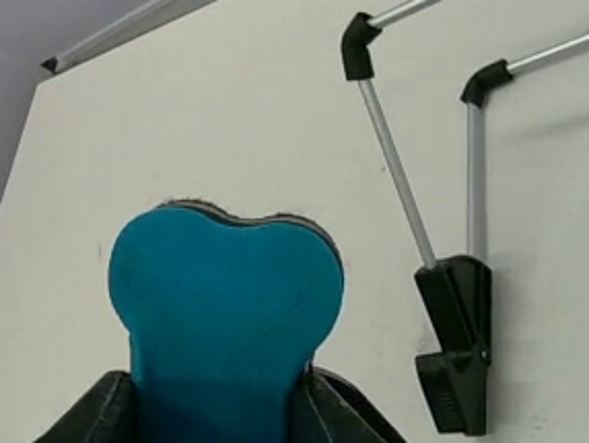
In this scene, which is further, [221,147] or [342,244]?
[221,147]

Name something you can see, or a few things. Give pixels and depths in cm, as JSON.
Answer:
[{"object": "blue eraser", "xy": [219, 382], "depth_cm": 13.5}]

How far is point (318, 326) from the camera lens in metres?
0.14

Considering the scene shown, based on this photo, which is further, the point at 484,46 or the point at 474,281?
the point at 484,46

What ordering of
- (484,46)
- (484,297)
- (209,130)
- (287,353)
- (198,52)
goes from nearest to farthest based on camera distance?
(287,353)
(484,297)
(484,46)
(209,130)
(198,52)

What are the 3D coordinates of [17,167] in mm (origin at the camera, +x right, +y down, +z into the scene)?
(-257, -50, 734)

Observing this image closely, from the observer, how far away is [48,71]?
0.81 metres

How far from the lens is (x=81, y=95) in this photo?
2.283 ft

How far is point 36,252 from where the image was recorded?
640 mm

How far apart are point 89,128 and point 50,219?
0.266 ft

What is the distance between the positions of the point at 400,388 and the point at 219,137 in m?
0.23

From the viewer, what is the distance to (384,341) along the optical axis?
14.42 inches

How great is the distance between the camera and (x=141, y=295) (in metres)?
0.13

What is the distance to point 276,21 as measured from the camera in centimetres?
53.0

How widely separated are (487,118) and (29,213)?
431mm

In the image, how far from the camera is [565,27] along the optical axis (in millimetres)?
371

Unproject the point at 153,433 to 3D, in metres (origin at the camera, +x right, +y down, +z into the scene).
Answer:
(-0.024, 0.037, 0.136)

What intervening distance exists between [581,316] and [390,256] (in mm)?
99
